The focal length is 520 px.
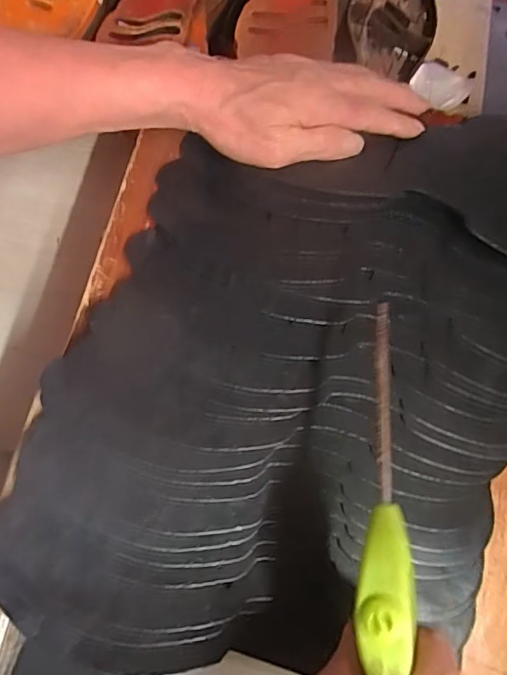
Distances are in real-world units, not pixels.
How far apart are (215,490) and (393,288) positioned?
0.184 metres

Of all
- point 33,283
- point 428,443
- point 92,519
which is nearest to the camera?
point 92,519

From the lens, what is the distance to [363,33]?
59.1cm

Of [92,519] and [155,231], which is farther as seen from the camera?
[155,231]

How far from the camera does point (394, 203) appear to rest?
0.370 metres

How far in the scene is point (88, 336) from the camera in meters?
0.345

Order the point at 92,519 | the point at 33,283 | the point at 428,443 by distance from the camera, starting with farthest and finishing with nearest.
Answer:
the point at 33,283 > the point at 428,443 > the point at 92,519

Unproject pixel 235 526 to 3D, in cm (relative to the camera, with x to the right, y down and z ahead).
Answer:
(-1.2, 11.8, 32.9)

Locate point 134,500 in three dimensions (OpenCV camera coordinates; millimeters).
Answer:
(-74, 100, 320)

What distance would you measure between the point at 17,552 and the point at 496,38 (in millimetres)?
1883

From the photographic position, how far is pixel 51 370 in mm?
331

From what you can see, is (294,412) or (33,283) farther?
(33,283)

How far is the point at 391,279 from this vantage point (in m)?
0.369

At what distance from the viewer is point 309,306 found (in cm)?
35.8

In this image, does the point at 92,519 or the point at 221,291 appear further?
the point at 221,291

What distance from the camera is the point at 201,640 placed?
30.6 centimetres

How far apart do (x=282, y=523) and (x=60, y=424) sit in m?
0.154

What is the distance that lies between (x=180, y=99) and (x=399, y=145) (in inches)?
6.23

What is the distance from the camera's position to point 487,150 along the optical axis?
0.381m

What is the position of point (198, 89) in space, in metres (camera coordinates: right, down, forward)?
(-0.036, -0.160, 0.324)

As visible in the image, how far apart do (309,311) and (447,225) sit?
0.117m

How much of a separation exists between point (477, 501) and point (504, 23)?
175.9 cm

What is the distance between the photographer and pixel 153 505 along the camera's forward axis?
322 millimetres
